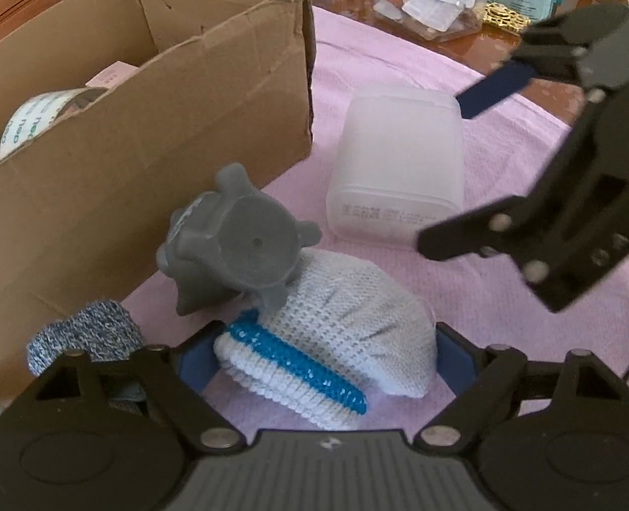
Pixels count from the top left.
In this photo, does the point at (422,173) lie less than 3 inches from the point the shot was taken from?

No.

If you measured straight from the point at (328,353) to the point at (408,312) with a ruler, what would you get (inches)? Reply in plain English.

It's about 1.3 inches.

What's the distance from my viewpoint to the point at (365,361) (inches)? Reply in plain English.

4.9 inches or so.

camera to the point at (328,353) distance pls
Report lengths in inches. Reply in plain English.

About 4.9 inches from the camera.

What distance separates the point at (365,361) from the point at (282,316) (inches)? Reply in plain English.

~1.3 inches

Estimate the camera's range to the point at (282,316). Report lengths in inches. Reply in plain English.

Maybe 5.1 inches.

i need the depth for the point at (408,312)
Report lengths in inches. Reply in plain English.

About 5.2 inches from the camera.

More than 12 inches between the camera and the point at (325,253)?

No.

